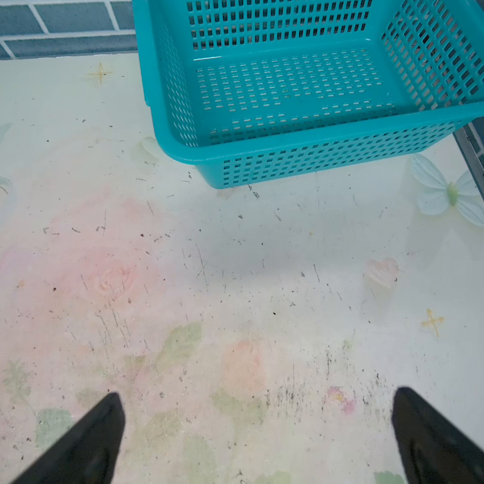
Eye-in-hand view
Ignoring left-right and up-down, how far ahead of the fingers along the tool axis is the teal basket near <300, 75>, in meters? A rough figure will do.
0.39
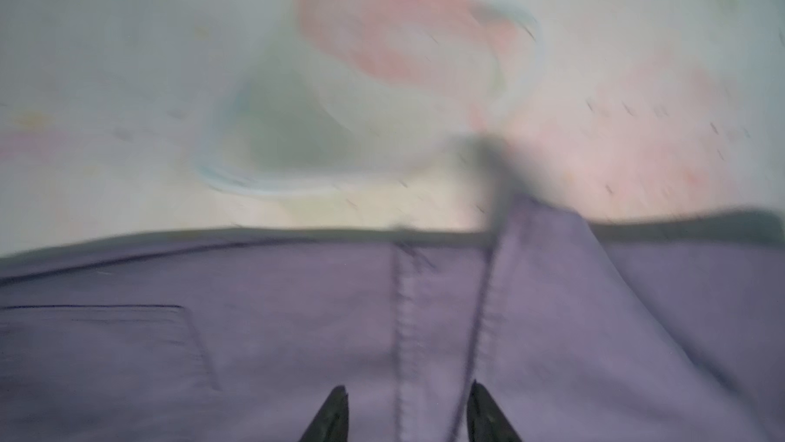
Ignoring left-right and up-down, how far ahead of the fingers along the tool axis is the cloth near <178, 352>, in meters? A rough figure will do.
0.10
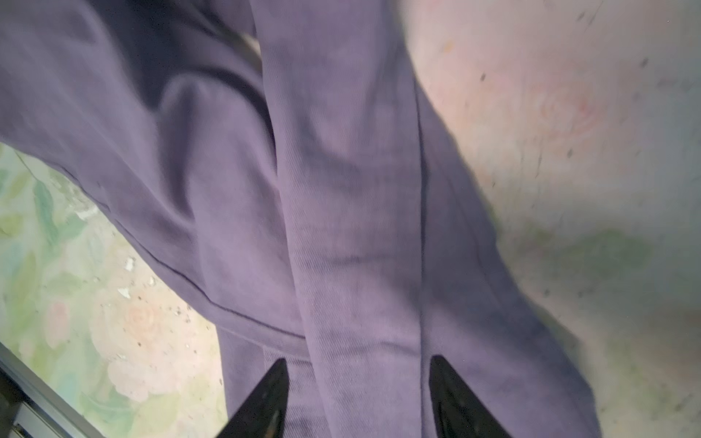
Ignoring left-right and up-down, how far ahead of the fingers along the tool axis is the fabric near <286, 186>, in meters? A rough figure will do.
0.08
